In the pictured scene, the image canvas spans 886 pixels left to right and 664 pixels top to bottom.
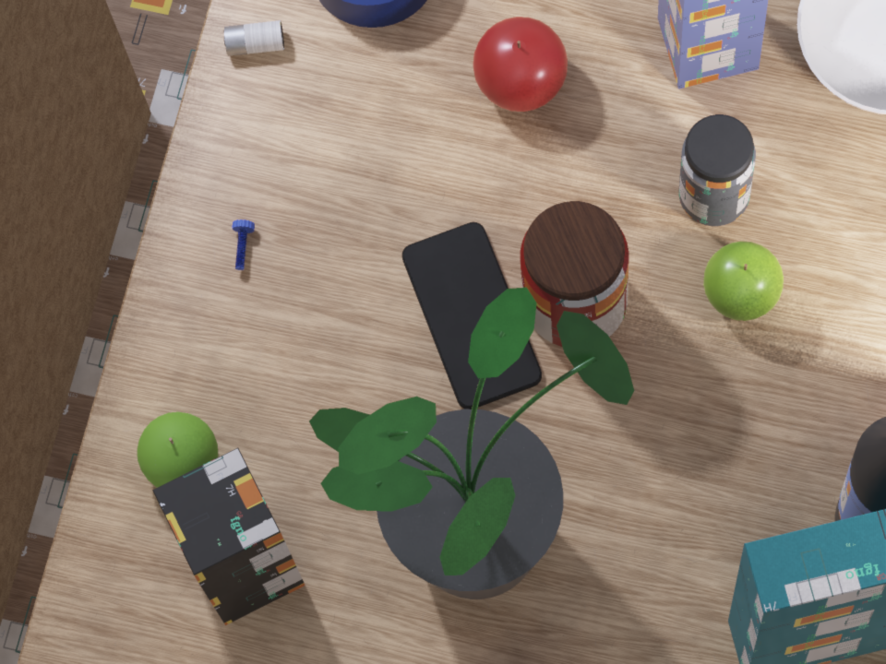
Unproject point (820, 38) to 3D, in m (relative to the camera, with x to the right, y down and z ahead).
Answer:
(0.327, -0.254, 2.441)

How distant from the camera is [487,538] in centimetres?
208.3

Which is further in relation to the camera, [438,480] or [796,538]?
[438,480]

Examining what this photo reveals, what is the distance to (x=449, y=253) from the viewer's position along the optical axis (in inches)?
94.67

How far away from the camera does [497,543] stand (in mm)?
2198

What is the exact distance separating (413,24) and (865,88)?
0.40 metres

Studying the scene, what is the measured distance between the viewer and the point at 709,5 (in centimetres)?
229.0

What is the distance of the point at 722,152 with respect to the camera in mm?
2302

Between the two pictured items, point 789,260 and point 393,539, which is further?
point 789,260

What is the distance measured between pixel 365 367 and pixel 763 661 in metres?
0.43

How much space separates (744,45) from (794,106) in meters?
0.08

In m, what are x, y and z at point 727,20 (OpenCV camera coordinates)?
(0.235, -0.257, 2.330)

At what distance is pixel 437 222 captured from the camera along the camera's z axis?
242.2 centimetres

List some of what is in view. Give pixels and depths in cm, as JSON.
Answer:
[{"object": "box", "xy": [229, 537], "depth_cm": 215.2}, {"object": "bolt", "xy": [243, 232], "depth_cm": 241.6}]

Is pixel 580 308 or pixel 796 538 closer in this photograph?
pixel 796 538

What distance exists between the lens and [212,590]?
2210 millimetres

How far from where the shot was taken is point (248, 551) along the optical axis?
215.9 centimetres

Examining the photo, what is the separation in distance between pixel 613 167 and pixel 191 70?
381 mm
